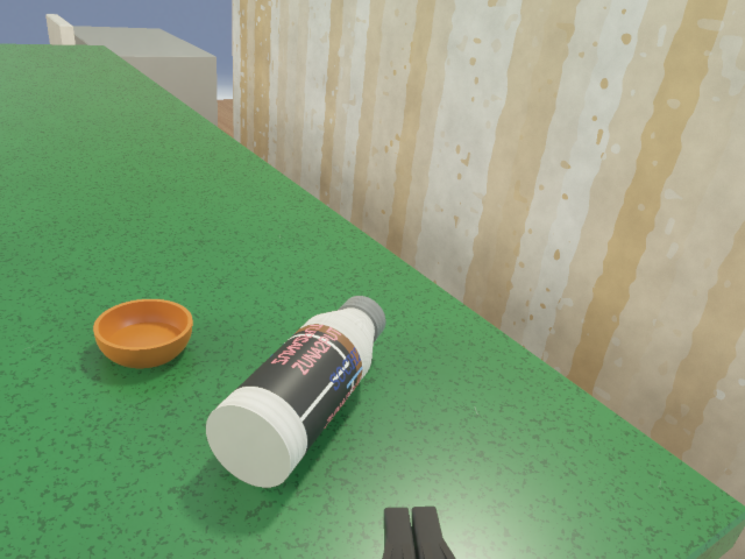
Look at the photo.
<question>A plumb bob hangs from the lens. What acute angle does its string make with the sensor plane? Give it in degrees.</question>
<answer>28 deg.</answer>
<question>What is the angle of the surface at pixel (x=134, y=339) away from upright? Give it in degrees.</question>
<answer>90 deg.</answer>
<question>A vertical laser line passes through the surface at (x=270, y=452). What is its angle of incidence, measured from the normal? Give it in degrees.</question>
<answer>90 deg.</answer>
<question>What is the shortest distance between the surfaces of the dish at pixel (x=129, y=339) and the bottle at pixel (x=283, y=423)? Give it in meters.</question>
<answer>0.062 meters.</answer>
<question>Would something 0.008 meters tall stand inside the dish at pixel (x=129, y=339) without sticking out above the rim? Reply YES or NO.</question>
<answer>YES.</answer>
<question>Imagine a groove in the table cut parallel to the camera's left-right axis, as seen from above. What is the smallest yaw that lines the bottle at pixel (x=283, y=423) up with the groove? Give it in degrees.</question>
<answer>67 deg.</answer>
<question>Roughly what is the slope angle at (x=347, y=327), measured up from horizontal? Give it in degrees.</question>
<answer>22 deg.</answer>
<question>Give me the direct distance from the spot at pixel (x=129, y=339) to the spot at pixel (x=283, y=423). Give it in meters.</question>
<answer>0.149 meters.</answer>
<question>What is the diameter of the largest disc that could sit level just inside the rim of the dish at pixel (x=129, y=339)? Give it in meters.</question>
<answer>0.050 meters.</answer>
